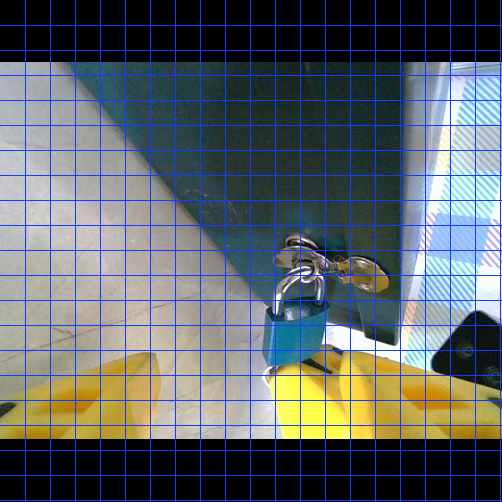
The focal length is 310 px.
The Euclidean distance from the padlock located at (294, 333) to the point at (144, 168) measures 76 mm.
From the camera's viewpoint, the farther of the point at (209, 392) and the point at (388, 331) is the point at (209, 392).
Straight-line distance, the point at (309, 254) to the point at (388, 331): 62 mm.
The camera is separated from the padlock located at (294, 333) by 110 mm.
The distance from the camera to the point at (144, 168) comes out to 101 mm.
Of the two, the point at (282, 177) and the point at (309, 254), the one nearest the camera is the point at (282, 177).
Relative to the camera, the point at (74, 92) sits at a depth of 79 mm.
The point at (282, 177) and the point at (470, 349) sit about 142 mm from each other.
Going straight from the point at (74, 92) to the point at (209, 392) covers 144 mm.
